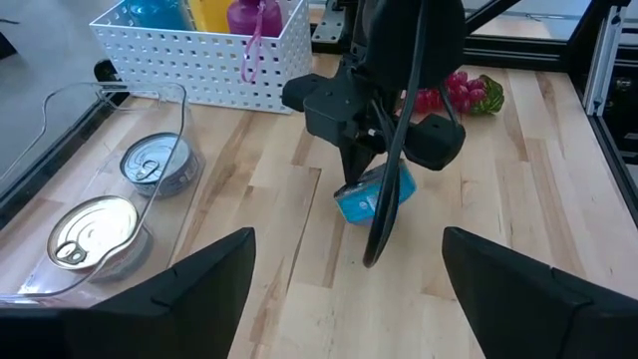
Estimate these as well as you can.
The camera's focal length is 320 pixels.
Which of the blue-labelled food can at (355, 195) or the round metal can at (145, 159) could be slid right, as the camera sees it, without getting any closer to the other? the blue-labelled food can
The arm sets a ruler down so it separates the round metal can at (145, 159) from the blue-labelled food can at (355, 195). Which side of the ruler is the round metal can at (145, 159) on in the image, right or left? left
